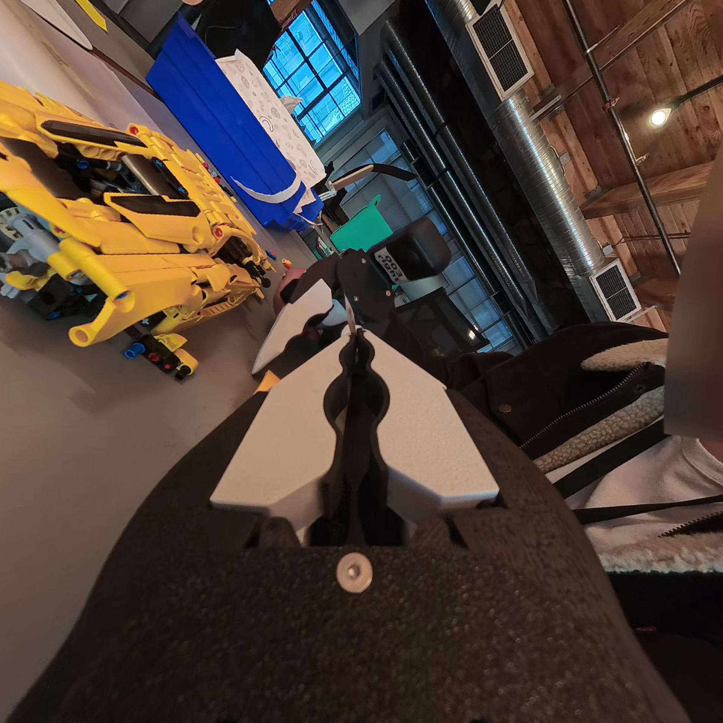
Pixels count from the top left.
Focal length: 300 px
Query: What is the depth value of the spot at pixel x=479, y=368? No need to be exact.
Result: Depth: 49 centimetres.
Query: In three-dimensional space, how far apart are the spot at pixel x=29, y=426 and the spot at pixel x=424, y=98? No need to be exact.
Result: Around 636 centimetres.
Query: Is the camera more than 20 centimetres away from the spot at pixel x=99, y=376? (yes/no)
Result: no
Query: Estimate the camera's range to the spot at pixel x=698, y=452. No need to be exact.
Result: 24 centimetres.
